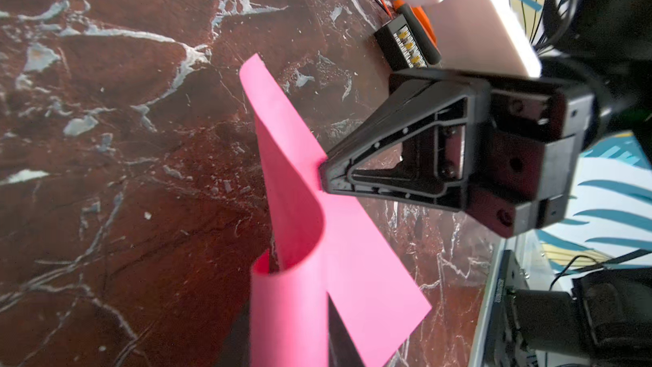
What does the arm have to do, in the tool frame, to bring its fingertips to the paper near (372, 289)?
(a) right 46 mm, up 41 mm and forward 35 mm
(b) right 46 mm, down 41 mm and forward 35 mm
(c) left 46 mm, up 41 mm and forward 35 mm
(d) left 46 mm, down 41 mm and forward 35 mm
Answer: b
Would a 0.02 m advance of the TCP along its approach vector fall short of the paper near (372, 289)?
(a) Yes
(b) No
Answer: a
